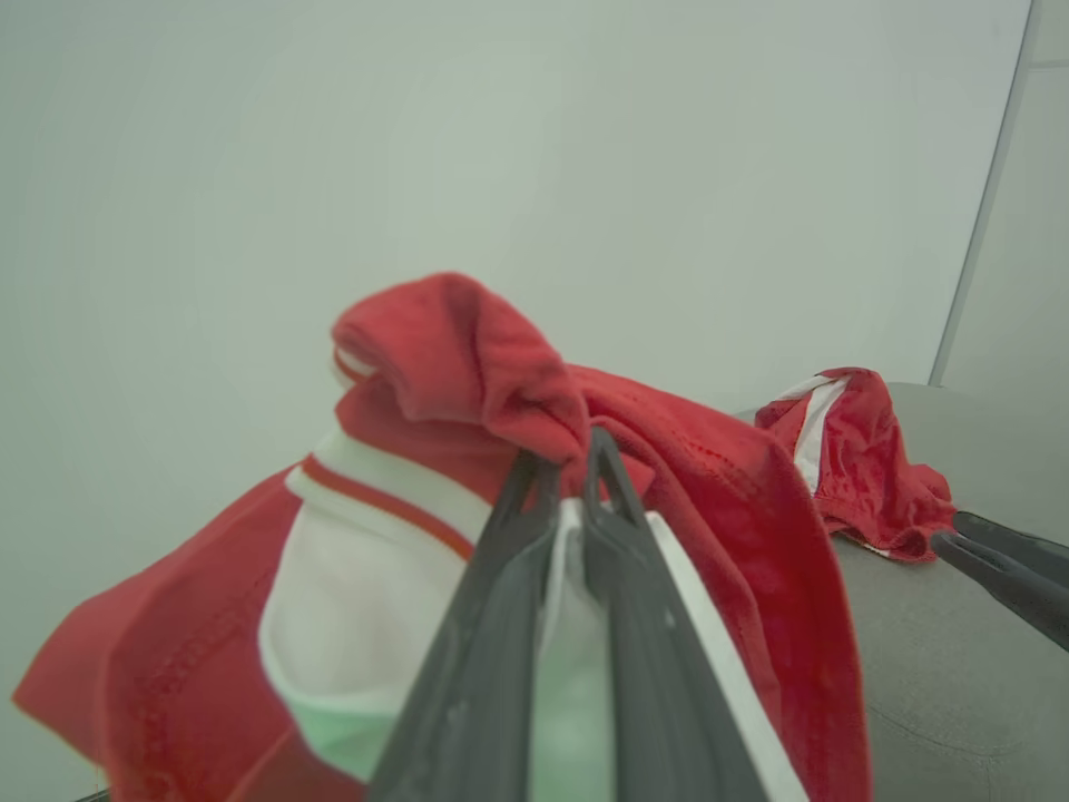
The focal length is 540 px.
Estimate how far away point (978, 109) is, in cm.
117.2
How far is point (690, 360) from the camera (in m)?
0.877
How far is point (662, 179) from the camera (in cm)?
70.7
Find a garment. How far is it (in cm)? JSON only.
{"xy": [885, 497], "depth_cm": 50.6}
